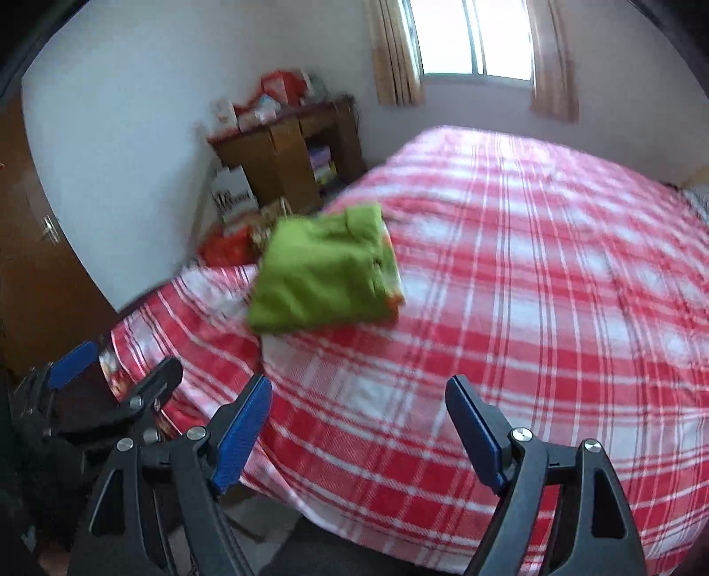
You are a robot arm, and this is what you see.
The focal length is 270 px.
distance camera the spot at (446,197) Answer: approx. 55.9 cm
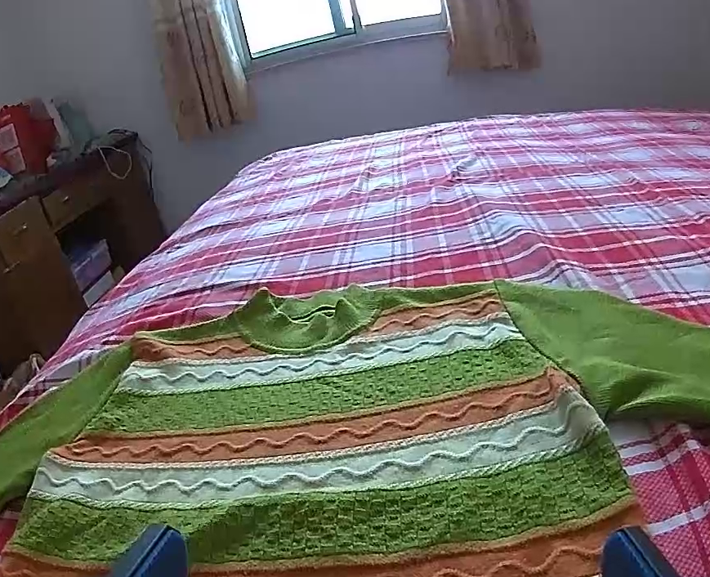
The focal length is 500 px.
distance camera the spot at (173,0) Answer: approx. 191.4 cm
